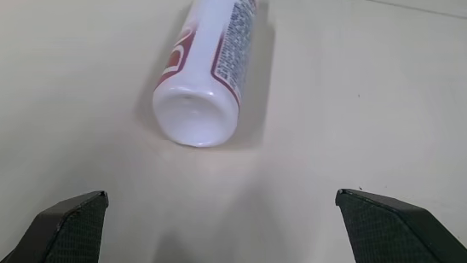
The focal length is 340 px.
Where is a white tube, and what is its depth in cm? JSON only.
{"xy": [197, 99], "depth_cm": 14.8}
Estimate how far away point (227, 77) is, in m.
0.152
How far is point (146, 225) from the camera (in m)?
0.142
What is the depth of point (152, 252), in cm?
13.5
